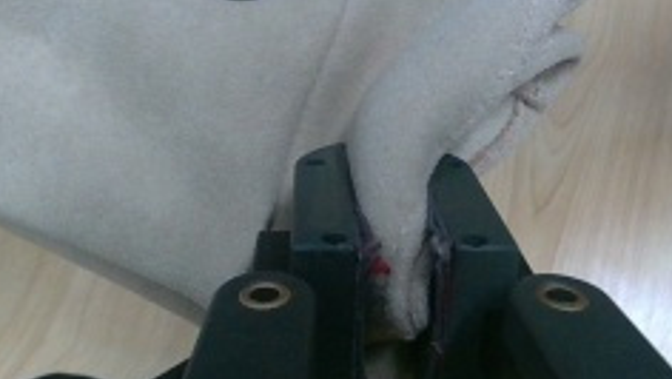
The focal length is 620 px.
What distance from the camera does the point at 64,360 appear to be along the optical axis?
0.882 ft

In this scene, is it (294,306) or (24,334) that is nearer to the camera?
(294,306)

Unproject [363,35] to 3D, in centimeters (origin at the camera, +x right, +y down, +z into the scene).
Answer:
(0.5, -3.1, 12.3)

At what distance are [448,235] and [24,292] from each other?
0.263 m

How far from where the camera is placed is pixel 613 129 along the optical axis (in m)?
0.294

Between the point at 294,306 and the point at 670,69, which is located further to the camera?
the point at 670,69

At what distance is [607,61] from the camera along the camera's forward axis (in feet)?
1.018

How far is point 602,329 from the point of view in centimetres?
6.6

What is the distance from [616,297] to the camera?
26.1cm

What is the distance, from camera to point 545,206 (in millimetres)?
281

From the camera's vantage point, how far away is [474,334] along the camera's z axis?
3.14 inches

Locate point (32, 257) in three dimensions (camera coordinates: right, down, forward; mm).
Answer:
(-145, 33, 292)

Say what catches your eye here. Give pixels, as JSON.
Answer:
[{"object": "glove", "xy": [69, 78]}]

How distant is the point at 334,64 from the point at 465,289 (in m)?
0.057

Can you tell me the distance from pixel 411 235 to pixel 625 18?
285mm

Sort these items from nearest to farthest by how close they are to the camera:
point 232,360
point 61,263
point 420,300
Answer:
point 232,360
point 420,300
point 61,263

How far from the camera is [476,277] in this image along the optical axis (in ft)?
0.254
